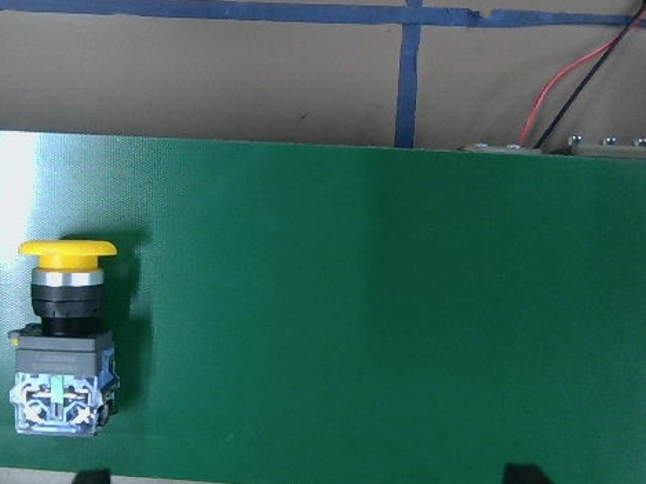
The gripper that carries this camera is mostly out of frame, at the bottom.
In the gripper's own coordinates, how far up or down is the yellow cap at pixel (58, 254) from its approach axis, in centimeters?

4.4 up

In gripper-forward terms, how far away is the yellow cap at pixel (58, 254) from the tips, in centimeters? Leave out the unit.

11.2

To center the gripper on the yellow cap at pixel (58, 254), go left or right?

left

